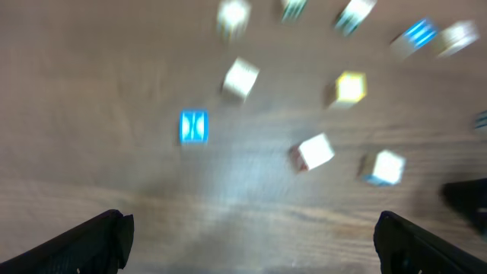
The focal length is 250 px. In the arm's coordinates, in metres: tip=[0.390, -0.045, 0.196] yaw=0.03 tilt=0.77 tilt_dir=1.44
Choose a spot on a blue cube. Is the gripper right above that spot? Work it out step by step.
Blue cube: at (193, 120)
Going straight down, the gripper lands at: (217, 217)
Error right in the picture ≈ -0.031 m
Error up in the picture ≈ 0.104 m
Picture right, in the arm's axes = (cos(yaw), sin(yaw)) = (cos(0.03), sin(0.03)) = (1.000, 0.030)
Picture up, in the arm's axes = (-sin(yaw), cos(yaw)) = (-0.030, 1.000)
Move = error right × picture right + error up × picture up = -0.031 × (1.000, 0.030) + 0.104 × (-0.030, 1.000) = (-0.034, 0.103) m
Target = tip + move = (0.390, -0.045) + (-0.034, 0.103) = (0.356, 0.058) m
Distance to move = √((-0.034)² + 0.103²) = 0.108 m
Lined up (within 0.02 m)? 0.108 ≥ 0.02, so no
